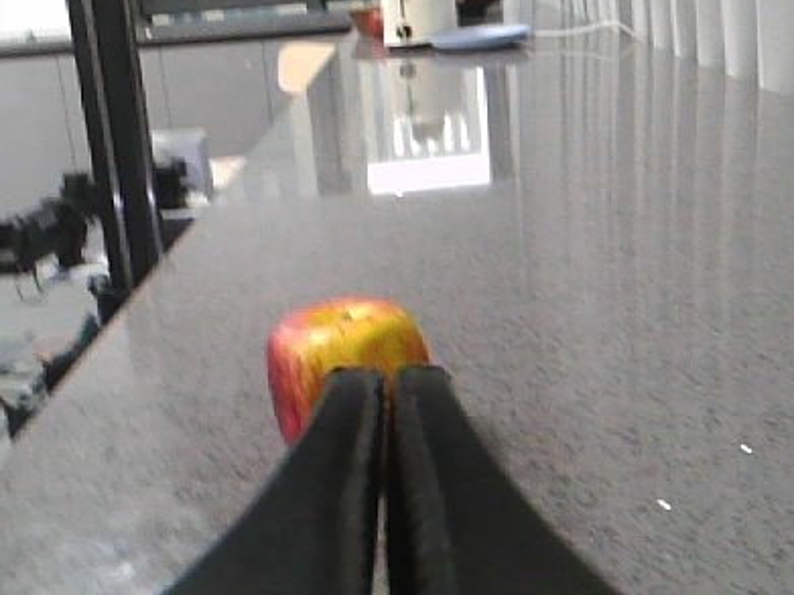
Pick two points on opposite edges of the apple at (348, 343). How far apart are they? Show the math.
True span: about 6.7 cm
Opposite edges: (268, 390), (407, 311)
Span in pixels = sqrt((407 - 268)^2 + (390 - 311)^2) = 160 px
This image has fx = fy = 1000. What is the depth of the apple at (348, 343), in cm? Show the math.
Distance from the camera = focal length * true span / span in pixels = 1000 * 6.7 / 160 = 41.9 cm
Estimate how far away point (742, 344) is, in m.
0.517
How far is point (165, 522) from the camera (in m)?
0.396
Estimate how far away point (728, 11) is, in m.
1.453
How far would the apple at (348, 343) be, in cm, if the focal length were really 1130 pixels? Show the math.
Distance from the camera = focal length * true span / span in pixels = 1130 * 6.7 / 160 = 47.3 cm
